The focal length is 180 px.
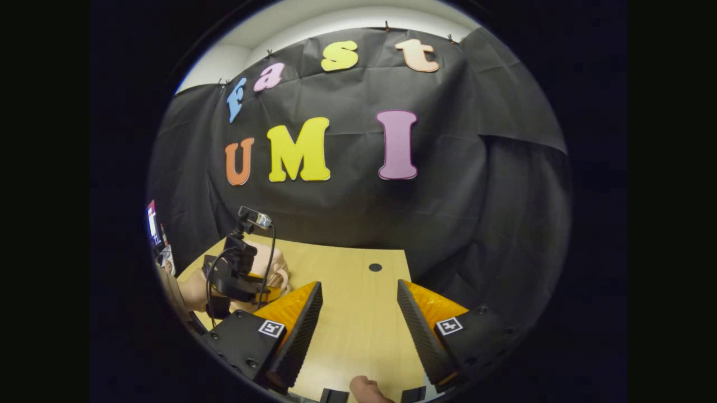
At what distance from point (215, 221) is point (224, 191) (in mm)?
321

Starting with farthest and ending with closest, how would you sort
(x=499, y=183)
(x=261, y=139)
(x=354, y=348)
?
1. (x=261, y=139)
2. (x=499, y=183)
3. (x=354, y=348)

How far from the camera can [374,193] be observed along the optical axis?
0.74 metres

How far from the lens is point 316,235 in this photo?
35.15 inches

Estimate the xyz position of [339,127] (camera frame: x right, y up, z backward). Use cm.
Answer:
(-6.1, 42.3, -66.7)

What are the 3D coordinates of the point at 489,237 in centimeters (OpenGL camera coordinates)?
(59.7, -9.2, -65.3)

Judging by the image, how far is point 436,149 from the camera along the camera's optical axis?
64.0 centimetres

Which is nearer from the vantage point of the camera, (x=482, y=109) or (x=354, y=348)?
(x=354, y=348)

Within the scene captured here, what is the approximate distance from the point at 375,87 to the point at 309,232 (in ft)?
2.70

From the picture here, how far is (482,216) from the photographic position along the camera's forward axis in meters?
0.69

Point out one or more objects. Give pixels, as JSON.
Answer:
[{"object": "suitcase", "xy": [277, 268]}, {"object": "lit screen", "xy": [152, 223]}]

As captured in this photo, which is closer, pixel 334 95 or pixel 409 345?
pixel 409 345

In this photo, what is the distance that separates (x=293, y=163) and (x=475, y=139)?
81.4cm

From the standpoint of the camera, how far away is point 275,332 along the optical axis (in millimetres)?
66

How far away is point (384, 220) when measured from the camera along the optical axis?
78.4 centimetres

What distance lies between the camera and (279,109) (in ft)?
2.30

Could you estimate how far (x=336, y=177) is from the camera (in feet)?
2.45

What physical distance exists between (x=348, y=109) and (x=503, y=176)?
70.0 centimetres
